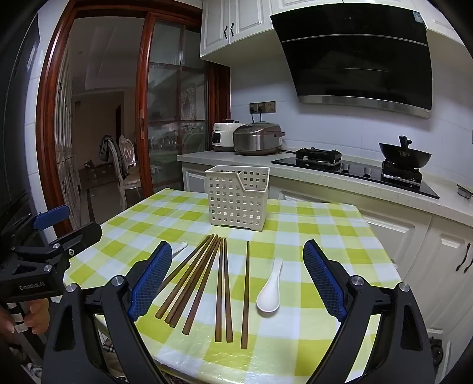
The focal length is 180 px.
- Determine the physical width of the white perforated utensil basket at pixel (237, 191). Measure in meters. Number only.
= 0.147
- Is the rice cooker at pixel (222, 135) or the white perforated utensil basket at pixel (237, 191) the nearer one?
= white perforated utensil basket
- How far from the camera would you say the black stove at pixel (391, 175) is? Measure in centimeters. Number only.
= 59.6
